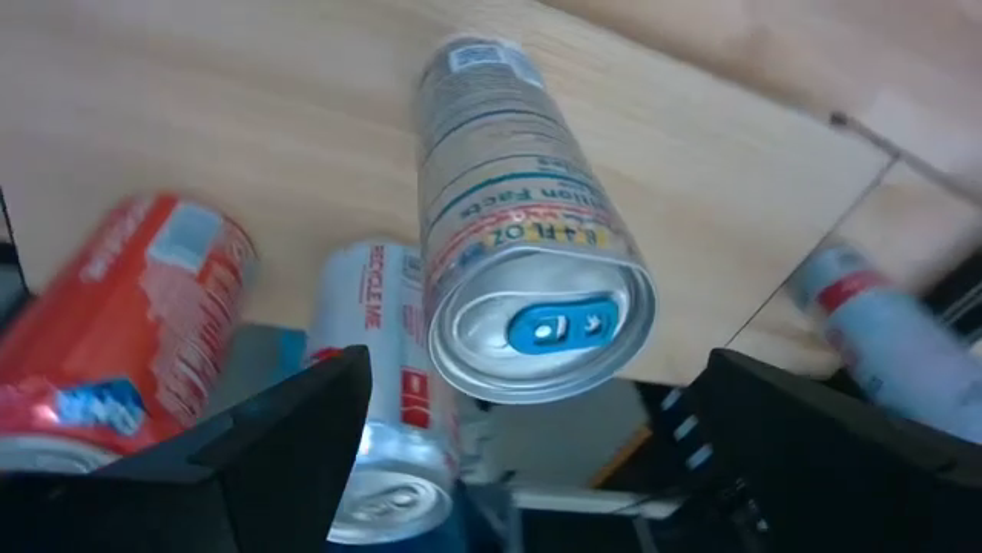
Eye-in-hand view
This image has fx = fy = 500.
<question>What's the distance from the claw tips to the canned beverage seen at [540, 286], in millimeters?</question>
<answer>About 19 millimeters straight-line.</answer>
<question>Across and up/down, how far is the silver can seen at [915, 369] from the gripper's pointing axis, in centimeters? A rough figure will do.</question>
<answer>Move the gripper 23 centimeters right and 9 centimeters down.</answer>
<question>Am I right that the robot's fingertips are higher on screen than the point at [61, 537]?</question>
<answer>Yes.</answer>
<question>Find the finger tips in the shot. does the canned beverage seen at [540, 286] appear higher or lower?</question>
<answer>In the shot, the canned beverage seen at [540, 286] appears higher than the finger tips.</answer>
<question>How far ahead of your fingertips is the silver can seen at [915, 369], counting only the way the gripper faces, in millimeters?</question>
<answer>Around 157 millimeters to go.</answer>
